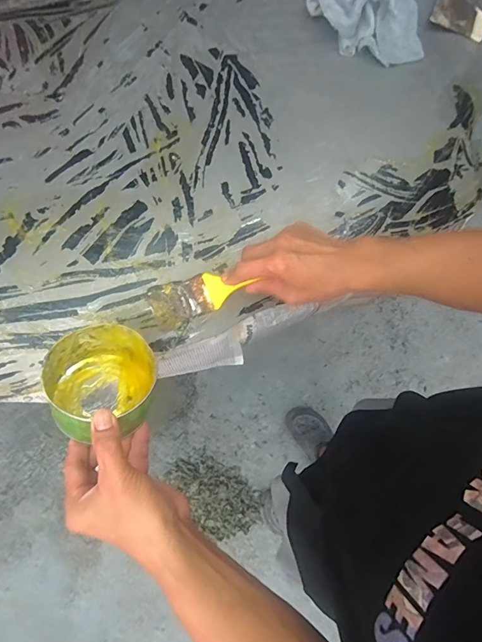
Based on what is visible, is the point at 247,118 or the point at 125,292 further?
the point at 247,118

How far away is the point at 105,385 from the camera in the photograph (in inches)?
16.33

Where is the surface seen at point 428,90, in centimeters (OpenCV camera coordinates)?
(30.7, -37.8, 63.2)

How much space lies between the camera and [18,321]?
489 mm

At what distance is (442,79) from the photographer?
0.645 meters

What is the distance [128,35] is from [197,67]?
0.143m

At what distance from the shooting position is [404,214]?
0.565m

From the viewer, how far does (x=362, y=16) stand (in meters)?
0.613

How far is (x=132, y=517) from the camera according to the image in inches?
12.53

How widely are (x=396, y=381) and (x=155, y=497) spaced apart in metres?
1.262

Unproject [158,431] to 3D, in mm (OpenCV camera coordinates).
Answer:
(-290, 385, 1372)

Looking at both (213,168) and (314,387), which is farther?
(314,387)

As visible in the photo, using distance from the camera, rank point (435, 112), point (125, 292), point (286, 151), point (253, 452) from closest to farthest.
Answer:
point (125, 292) → point (286, 151) → point (435, 112) → point (253, 452)

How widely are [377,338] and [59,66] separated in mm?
1300

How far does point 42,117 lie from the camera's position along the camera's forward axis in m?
0.578

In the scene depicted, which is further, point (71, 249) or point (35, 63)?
point (35, 63)

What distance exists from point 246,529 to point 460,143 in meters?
1.174

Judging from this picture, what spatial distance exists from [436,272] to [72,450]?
384 millimetres

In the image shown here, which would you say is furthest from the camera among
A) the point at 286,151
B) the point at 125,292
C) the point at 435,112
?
the point at 435,112

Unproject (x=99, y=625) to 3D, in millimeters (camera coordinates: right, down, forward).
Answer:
(-417, 898, 1170)

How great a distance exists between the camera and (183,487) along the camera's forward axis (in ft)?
4.175

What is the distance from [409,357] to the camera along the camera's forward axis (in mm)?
1476

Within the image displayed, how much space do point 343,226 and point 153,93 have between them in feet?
1.167
